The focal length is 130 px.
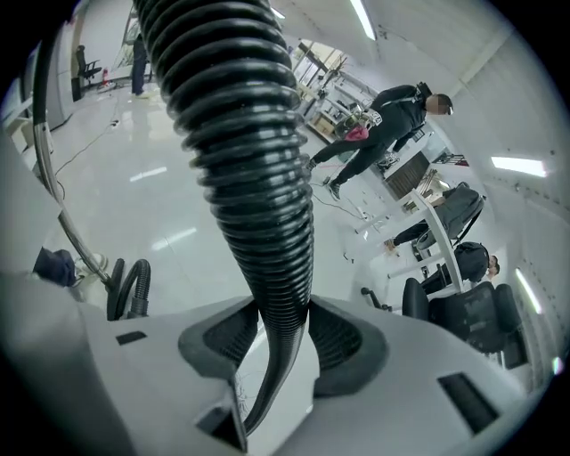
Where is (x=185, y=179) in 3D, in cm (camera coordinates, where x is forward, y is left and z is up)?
(73.3, 63.8, 34.2)

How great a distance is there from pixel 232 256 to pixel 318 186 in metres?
1.30

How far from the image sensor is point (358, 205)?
190.9 centimetres

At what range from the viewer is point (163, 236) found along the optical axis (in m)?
0.53

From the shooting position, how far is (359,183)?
8.721 ft

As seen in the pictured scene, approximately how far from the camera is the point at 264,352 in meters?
0.50

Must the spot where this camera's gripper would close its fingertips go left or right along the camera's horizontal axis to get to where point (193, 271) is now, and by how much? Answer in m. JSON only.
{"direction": "left", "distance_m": 0.406}

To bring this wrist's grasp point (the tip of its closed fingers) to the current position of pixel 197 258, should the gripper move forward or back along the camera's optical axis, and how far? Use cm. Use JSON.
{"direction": "forward", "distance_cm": 46.8}

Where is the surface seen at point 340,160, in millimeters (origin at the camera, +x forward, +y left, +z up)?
(2942, -1395, 1747)

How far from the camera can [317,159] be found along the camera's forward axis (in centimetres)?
145.0

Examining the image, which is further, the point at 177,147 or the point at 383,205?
the point at 383,205

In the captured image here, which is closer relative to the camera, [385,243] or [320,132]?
[385,243]

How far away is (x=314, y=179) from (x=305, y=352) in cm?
168.0

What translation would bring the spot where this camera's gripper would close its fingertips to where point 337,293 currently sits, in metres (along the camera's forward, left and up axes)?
(0.774, -0.395, -0.388)

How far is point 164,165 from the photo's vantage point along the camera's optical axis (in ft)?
2.27

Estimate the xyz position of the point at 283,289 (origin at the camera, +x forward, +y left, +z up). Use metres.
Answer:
(0.079, 0.000, -0.035)

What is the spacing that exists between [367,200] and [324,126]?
87.95 inches

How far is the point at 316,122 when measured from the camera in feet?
9.19

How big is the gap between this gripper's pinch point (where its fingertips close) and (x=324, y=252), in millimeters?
975

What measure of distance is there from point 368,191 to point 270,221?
3.41m

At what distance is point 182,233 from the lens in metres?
0.59

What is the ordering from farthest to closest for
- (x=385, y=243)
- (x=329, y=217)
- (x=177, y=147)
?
(x=385, y=243) → (x=329, y=217) → (x=177, y=147)

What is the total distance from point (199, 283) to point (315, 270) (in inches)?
27.60

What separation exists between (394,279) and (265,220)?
6.996 ft

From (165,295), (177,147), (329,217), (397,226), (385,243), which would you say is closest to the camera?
(165,295)

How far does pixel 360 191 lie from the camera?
7.628ft

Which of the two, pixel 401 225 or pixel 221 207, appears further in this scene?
pixel 401 225
